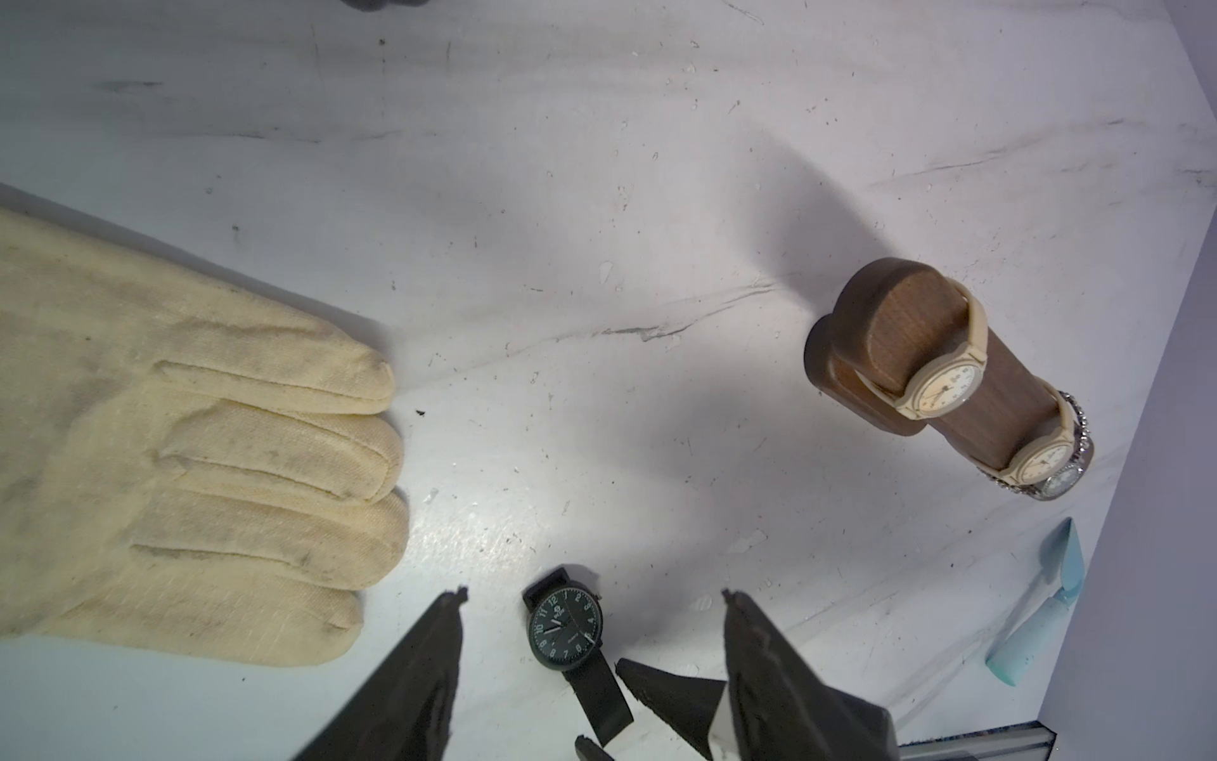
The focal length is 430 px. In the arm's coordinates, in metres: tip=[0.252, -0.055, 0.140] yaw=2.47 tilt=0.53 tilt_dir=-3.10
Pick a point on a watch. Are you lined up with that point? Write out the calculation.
Watch: pixel (564, 623)
Where the gripper would land: (496, 453)
Gap right in the picture ≈ 0.031 m
Gap up in the picture ≈ -0.088 m
Picture right, in the arm's axes = (cos(yaw), sin(yaw)) = (cos(2.47), sin(2.47)) = (-0.783, 0.622)
Picture up, in the arm's axes = (-sin(yaw), cos(yaw)) = (-0.622, -0.783)
Move = gap right × picture right + gap up × picture up = 0.031 × (-0.783, 0.622) + (-0.088) × (-0.622, -0.783) = (0.030, 0.088) m
New position = tip + move = (0.252, -0.055) + (0.030, 0.088) = (0.282, 0.033) m
Length of the move = √(0.030² + 0.088²) = 0.093 m
Lined up (within 0.02 m)? 0.093 ≥ 0.02, so no
